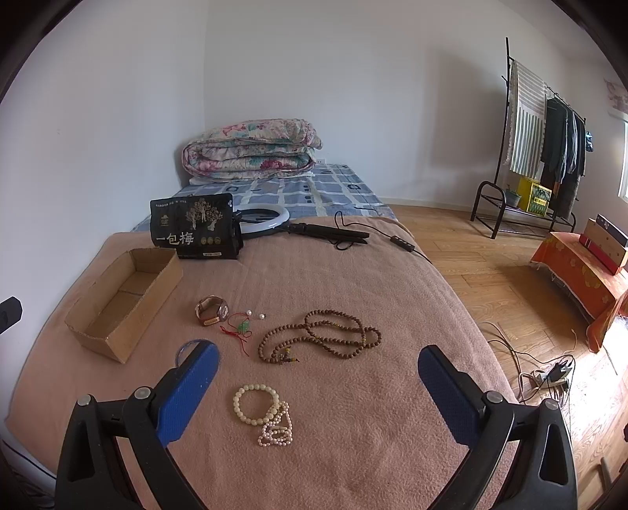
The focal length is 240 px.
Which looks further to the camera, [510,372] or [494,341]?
[494,341]

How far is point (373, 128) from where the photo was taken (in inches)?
58.54

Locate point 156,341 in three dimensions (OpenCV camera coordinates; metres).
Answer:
(-0.267, 0.116, 0.331)

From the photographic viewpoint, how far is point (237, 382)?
29.1cm

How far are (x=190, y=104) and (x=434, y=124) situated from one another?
1736 mm

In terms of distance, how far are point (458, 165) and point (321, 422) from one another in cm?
213.2

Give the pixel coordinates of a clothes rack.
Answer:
(545, 130)

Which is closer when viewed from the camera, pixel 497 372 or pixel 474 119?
pixel 497 372

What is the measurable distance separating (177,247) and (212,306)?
0.730 feet

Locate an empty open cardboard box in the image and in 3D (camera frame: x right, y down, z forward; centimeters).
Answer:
[121, 299], at (-41.8, 5.9, 39.5)

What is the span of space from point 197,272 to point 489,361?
60.2 cm

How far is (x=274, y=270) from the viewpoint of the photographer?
0.507 meters

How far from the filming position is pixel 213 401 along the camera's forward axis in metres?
0.262

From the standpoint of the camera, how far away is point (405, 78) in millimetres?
1241

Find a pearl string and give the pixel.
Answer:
(276, 429)

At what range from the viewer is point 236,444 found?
220mm

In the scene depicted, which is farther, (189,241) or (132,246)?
(132,246)

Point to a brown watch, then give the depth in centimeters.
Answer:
(212,310), 40.0 centimeters

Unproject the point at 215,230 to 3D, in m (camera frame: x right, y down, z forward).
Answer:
(-0.225, -0.094, 0.506)

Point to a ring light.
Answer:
(261, 220)

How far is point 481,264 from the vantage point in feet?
3.783

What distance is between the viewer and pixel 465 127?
143.4 cm

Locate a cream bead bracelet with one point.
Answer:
[254,404]
